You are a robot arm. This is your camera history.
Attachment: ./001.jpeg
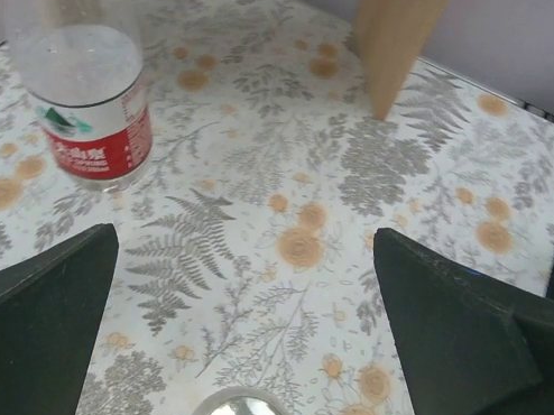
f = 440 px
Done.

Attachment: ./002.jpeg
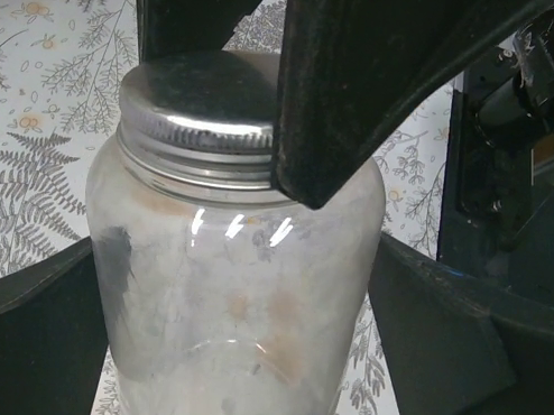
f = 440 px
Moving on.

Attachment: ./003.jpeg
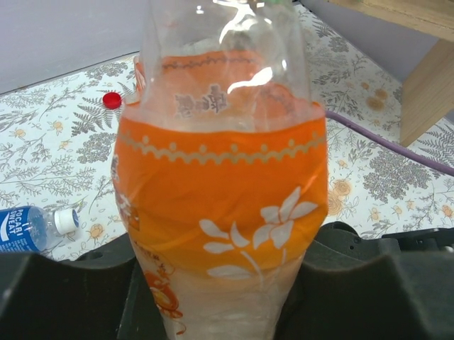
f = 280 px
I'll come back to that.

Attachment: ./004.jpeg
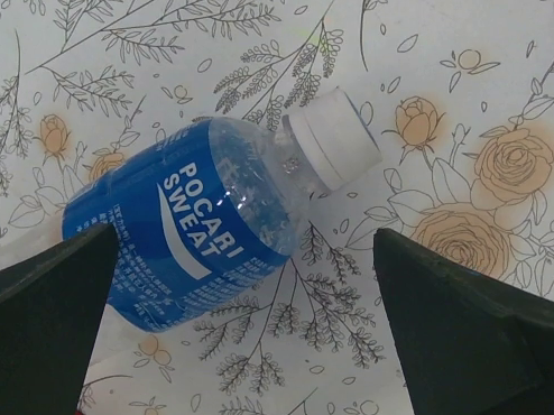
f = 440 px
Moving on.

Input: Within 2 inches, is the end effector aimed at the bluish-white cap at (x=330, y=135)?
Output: yes
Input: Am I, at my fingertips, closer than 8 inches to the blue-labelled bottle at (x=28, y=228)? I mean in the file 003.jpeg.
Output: no
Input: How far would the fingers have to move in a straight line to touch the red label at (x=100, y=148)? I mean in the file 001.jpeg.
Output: 5.0 inches
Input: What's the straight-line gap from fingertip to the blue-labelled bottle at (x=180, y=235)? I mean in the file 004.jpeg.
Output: 0.8 inches
